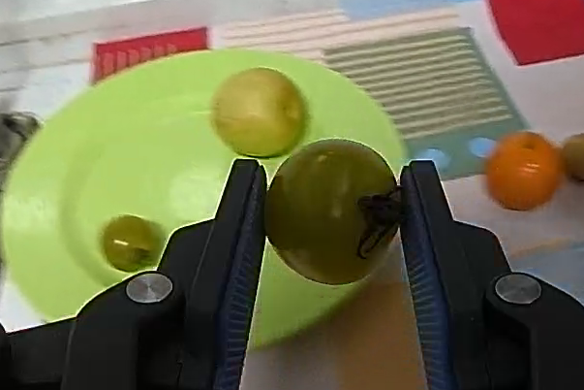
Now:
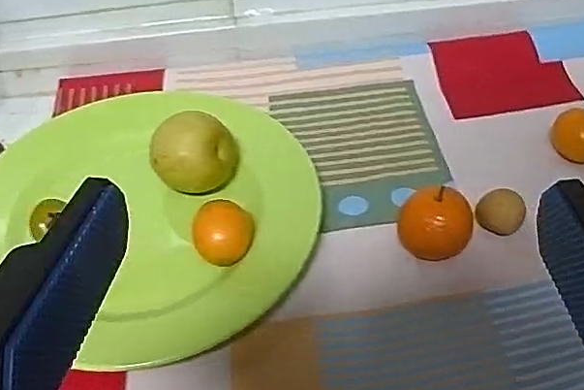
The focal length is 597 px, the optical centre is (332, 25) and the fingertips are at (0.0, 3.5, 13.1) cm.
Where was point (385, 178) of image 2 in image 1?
[458, 129]
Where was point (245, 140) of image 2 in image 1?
[312, 96]
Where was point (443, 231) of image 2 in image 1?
[537, 178]
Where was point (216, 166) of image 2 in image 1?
[287, 125]
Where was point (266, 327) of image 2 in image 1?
[367, 293]
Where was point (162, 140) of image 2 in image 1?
[227, 100]
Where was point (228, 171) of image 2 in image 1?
[297, 129]
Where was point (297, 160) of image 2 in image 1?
[371, 114]
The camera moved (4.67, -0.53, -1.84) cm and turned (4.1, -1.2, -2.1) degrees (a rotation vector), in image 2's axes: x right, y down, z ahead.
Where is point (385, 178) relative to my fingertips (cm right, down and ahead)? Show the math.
Match in image 1: (458, 129)
Lens distortion: small
Without the rotation = (458, 129) rotated by (-4.1, 1.2, 2.1) degrees = (468, 179)
Shift in x = 468 - 385 = 83 px
Pixels from centre = 468 - 332 = 136 px
Depth = (focal length * move right - pixels from centre * move ahead) / shift = (597 * 4.67 - 136 * (-1.84)) / 83 = (2787.99 - (-250.24)) / 83 = 3038.23 / 83 = 36.6 cm
Right of the camera ≈ 3.4 cm
Down from the camera ≈ 9.6 cm
Offset = (right, down, depth) - fingertips = (3.4, 9.6, 36.6) - (0.0, 3.5, 13.1) = (3.4, 6.1, 23.5) cm
If I closed now, would that point be between the fingertips? no
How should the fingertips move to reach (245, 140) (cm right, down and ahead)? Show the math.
Match in image 1: (312, 96)
Lens distortion: small
Without the rotation = (312, 96) rotated by (-4.1, 1.2, 2.1) degrees = (321, 139)
Shift in x = 321 - 245 = 76 px
Pixels from centre = 321 - 332 = -11 px
Depth = (focal length * move right - pixels from centre * move ahead) / shift = (597 * 4.67 - (-11) * (-1.84)) / 76 = (2787.99 - 20.24) / 76 = 2767.75 / 76 = 36.4 cm
Right of the camera = (x - centre x) * depth / focal length = (245 - 332) * 36.4 / 597 = -5.3 cm
Down from the camera = (y - centre y) * depth / focal length = (140 - 25) * 36.4 / 597 = 7.0 cm
Offset = (right, down, depth) - fingertips = (-5.3, 7.0, 36.4) - (0.0, 3.5, 13.1) = (-5.3, 3.5, 23.3) cm
If I closed now, would that point be between the fingertips? no
